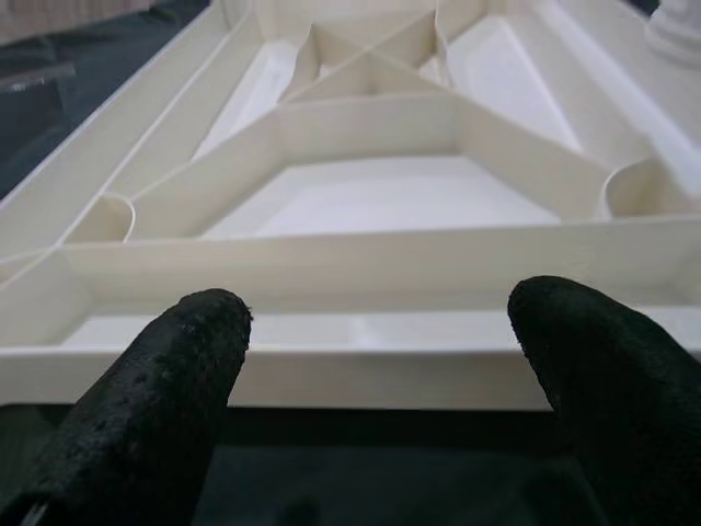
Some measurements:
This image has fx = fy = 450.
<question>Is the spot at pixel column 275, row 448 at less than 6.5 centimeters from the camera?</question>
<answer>No.</answer>
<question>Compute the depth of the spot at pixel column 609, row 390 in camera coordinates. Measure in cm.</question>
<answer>6.8 centimeters.</answer>
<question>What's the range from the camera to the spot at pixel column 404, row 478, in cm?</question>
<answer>13.4 centimeters.</answer>
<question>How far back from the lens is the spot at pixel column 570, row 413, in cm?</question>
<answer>7.7 centimeters.</answer>
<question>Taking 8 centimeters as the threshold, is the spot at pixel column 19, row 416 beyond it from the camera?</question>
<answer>Yes.</answer>
